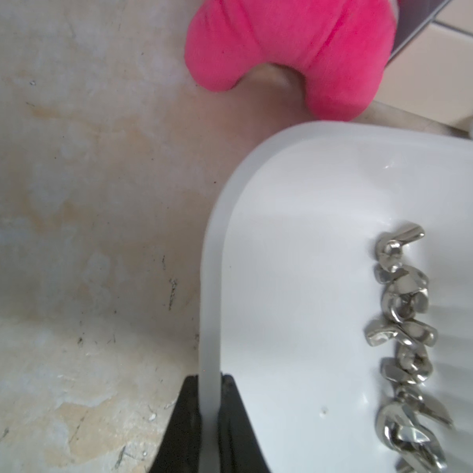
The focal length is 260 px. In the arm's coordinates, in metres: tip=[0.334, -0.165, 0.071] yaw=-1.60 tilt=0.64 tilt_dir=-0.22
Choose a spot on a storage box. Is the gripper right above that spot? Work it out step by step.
Storage box: pixel (297, 229)
Spot straight below the gripper: (201, 348)
Error right in the picture ≈ 0.056 m
Error up in the picture ≈ 0.065 m
Picture right, in the arm's axes = (cos(yaw), sin(yaw)) = (cos(-1.60), sin(-1.60)) = (-0.029, -1.000)
Picture up, in the arm's axes = (-sin(yaw), cos(yaw)) = (1.000, -0.029)
Move = error right × picture right + error up × picture up = 0.056 × (-0.029, -1.000) + 0.065 × (1.000, -0.029) = (0.063, -0.058) m
Goal = tip + move = (0.334, -0.165) + (0.063, -0.058) = (0.397, -0.223) m
Length of the move = √(0.063² + (-0.058)²) = 0.086 m
Lined up (within 0.02 m)? 0.086 ≥ 0.02, so no
